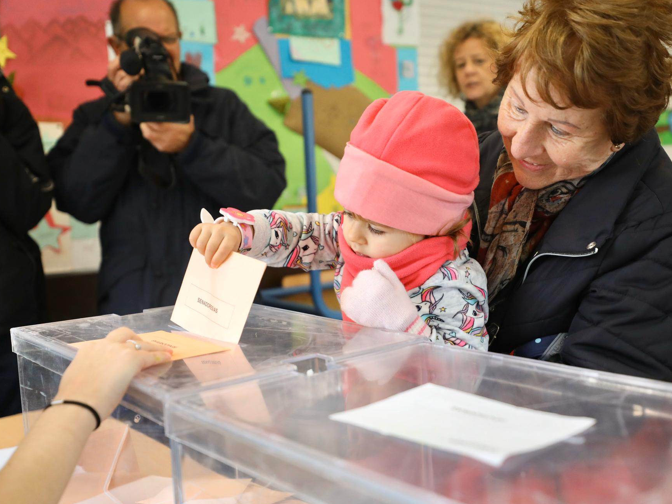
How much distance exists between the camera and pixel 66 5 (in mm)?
2345

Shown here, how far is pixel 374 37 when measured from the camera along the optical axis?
10.7 ft

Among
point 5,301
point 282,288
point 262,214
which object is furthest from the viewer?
point 282,288

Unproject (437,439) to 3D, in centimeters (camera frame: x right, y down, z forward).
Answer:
(8, 14, 51)

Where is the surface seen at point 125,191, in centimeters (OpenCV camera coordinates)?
(-57, -16, 177)

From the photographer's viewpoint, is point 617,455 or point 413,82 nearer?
point 617,455

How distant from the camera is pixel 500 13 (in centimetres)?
383

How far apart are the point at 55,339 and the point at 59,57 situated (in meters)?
1.77

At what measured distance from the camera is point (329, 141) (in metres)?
3.02

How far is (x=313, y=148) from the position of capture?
2421 millimetres

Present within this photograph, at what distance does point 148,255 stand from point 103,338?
96 centimetres

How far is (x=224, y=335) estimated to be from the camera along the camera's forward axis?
90 centimetres

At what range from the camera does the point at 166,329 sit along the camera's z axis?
0.98m

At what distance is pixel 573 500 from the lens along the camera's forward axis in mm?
436

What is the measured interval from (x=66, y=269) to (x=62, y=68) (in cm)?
72

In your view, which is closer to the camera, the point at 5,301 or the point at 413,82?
the point at 5,301

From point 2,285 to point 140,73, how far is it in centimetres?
63

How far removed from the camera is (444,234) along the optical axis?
3.66 ft

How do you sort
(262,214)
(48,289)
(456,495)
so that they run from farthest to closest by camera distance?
(48,289) → (262,214) → (456,495)

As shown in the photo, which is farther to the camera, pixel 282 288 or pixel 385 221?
pixel 282 288

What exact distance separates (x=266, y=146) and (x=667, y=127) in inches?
146

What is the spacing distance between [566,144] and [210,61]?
205 centimetres

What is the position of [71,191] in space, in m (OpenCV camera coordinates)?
(-0.68, -0.16, 1.70)
